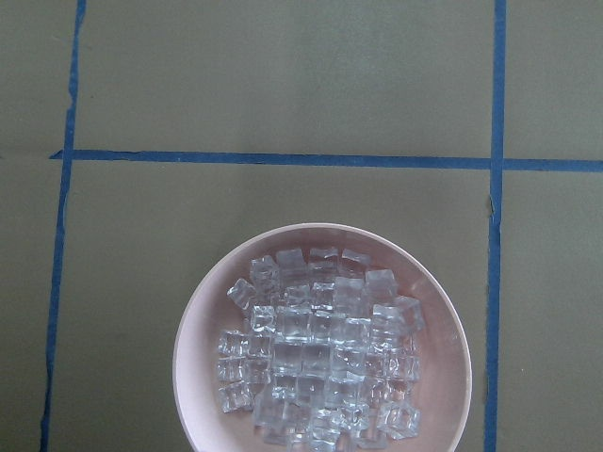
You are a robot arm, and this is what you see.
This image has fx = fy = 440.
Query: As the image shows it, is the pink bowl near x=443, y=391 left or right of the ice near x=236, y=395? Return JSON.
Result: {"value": "right"}
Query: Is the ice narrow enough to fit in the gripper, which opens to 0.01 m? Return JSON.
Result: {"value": false}
